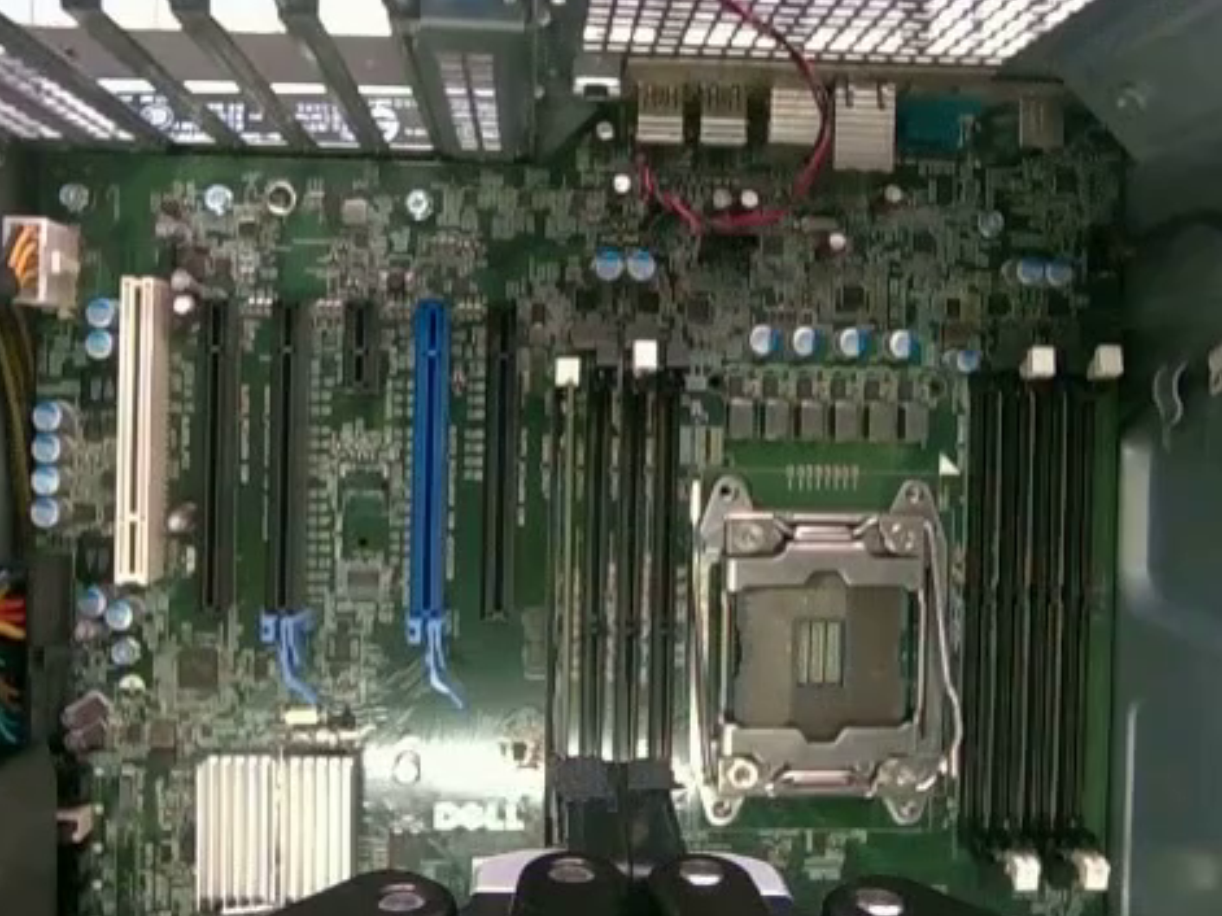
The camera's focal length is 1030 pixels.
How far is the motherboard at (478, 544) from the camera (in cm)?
30.6
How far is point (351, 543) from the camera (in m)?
0.30
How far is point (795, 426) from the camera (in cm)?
30.3
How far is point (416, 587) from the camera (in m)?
0.29
